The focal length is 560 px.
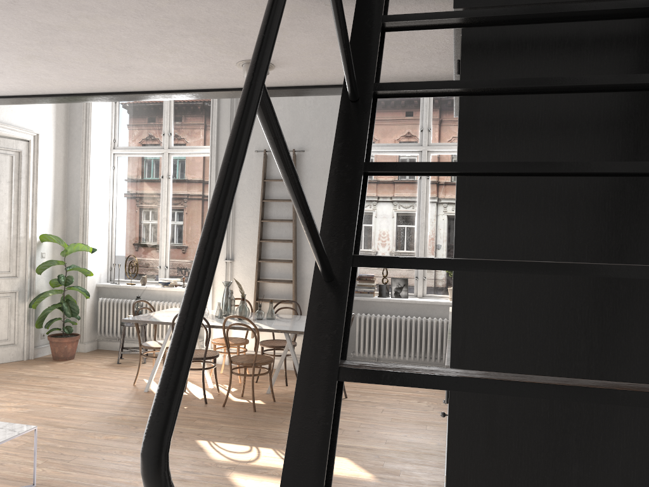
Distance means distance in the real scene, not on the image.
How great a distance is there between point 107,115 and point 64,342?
3.27 metres

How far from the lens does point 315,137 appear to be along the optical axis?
7.07 m

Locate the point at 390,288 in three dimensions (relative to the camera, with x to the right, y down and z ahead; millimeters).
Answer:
(868, 531, 7368)

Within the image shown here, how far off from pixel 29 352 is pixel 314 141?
4.57 meters

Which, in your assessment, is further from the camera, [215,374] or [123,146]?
[123,146]

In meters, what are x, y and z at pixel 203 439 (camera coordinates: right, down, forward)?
(-0.99, 1.56, 4.59)

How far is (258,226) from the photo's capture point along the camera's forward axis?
713 cm

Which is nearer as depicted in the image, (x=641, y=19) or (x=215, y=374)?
(x=641, y=19)

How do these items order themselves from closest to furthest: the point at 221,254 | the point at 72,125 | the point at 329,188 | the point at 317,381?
1. the point at 317,381
2. the point at 329,188
3. the point at 221,254
4. the point at 72,125

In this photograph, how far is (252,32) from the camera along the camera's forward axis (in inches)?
87.4

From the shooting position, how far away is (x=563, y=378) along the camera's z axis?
3.45 ft

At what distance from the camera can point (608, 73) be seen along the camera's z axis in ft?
5.03

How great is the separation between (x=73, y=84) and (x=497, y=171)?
2.66m

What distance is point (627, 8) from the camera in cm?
138

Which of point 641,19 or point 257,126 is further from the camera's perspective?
point 257,126

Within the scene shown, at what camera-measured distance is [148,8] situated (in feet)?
6.64

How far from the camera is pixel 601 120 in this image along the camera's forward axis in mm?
1538

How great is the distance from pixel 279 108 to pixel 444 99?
2.11 m

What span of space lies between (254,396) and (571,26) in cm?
506

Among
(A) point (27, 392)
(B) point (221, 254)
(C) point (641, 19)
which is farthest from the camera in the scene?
(B) point (221, 254)

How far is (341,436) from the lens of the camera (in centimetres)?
475

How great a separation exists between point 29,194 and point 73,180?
0.77 meters

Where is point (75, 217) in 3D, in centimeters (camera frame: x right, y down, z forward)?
(-348, -43, 785)
